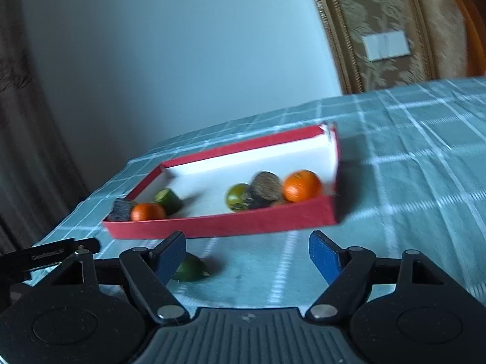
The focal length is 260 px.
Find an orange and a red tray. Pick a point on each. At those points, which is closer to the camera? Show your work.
Orange: at (303, 185), depth ≈ 25.6 cm
Red tray: at (201, 177), depth ≈ 43.7 cm
Compare the depths: 25.6 < 43.7
Closer to the camera: orange
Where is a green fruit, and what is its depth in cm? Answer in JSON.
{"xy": [191, 270], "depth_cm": 21.8}
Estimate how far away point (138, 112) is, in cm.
97.4
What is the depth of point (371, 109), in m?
0.489
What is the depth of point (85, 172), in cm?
108.9
